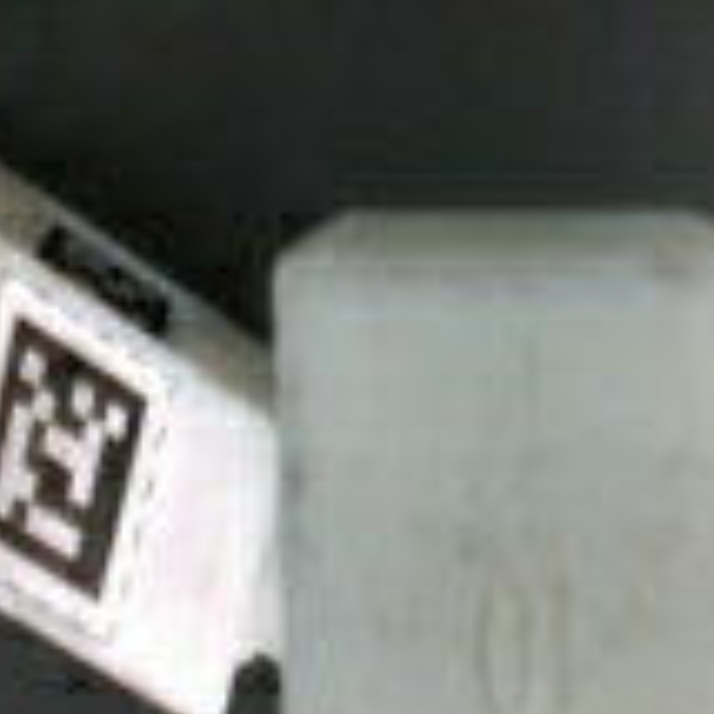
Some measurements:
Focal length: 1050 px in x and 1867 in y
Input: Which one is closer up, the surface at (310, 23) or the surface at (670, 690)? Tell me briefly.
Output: The surface at (670, 690), I think.
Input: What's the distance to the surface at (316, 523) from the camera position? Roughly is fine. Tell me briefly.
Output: 0.07 m from the camera.
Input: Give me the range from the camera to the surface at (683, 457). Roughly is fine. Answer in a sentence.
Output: The camera is 0.07 m from the surface at (683, 457).
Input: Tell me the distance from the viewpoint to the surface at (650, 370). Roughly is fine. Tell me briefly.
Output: Somewhere near 0.07 m.
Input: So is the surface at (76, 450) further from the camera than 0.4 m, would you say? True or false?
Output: false
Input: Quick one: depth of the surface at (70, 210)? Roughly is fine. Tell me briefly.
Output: Estimated at 0.19 m.
